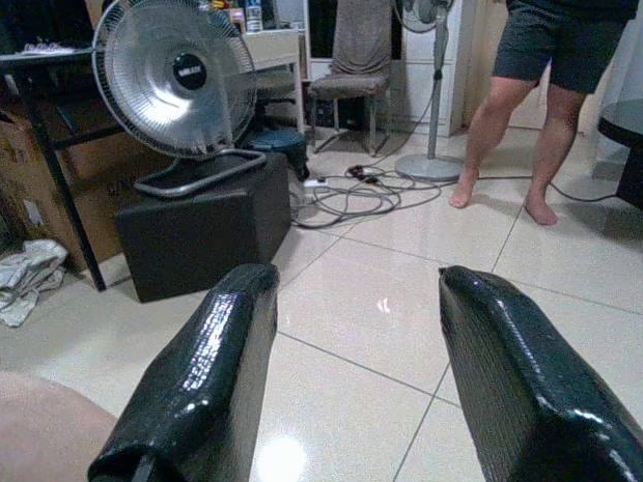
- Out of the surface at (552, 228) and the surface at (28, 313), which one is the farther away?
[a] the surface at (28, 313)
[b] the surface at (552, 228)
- [b]
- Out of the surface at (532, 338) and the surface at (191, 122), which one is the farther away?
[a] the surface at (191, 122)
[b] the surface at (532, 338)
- [a]
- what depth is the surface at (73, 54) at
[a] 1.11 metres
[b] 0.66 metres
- [a]
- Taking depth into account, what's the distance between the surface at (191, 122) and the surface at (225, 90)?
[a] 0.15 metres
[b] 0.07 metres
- [a]
